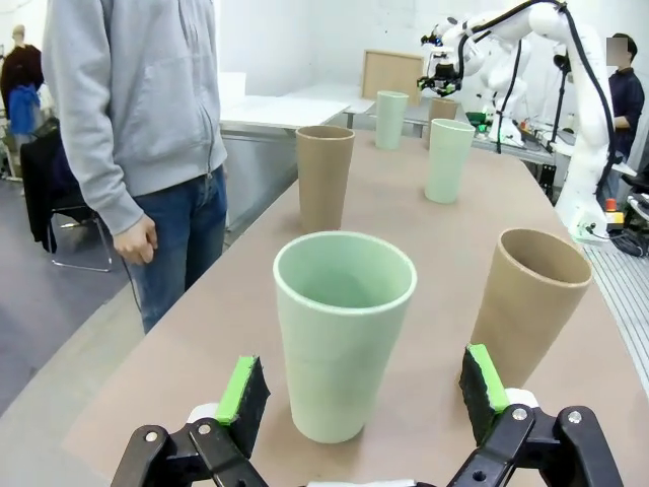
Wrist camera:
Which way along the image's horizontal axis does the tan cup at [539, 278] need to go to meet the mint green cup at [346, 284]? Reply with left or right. left
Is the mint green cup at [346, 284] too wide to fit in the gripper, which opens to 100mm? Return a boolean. false
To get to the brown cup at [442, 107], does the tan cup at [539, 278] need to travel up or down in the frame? up
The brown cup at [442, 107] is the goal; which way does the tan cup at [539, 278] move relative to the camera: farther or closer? farther
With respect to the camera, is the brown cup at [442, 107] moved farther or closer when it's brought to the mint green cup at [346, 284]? closer
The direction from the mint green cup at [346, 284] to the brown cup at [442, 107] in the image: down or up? up
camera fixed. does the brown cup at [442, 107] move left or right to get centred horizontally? left
